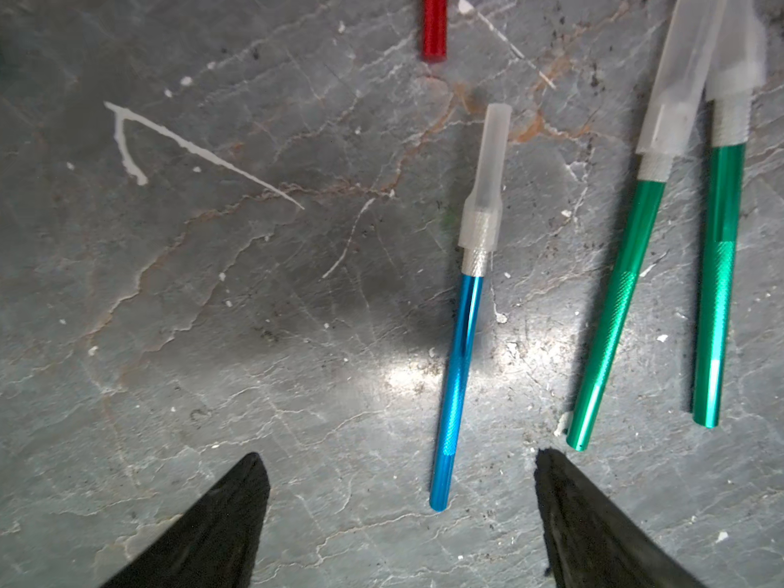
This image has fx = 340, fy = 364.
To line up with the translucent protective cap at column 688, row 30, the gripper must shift right.
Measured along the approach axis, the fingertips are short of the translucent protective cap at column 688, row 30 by 5 cm.
